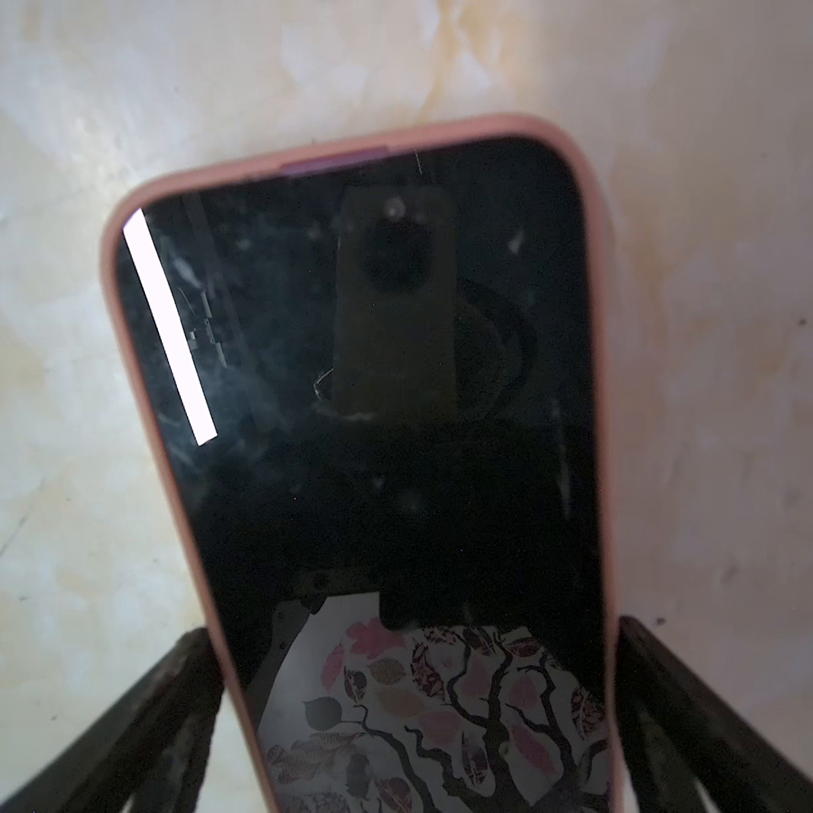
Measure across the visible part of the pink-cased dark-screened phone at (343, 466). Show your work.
Actual size: about 7.5 cm
Edge pixels: (159, 470), (604, 461)
Apparent size = sqrt((604 - 159)^2 + (470 - 461)^2) = 445 px
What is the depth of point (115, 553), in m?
0.090
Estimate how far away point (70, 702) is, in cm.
9.8
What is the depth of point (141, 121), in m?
0.073
